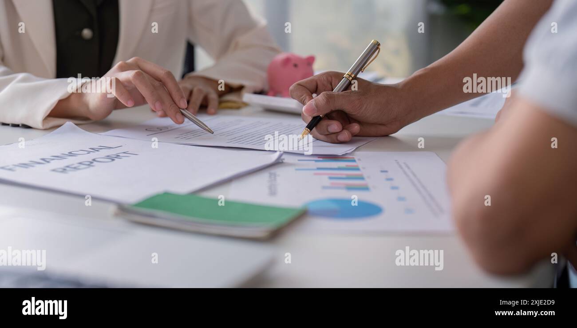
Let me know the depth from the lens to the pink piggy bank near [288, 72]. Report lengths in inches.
Its depth is about 40.6 in.
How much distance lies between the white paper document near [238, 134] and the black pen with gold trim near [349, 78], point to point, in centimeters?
Approximately 13.5 cm.
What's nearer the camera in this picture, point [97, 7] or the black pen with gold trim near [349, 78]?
Looks like the black pen with gold trim near [349, 78].
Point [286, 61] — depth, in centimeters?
103.8 cm.
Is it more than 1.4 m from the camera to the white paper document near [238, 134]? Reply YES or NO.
NO.
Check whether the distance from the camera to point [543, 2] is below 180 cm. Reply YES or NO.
YES.
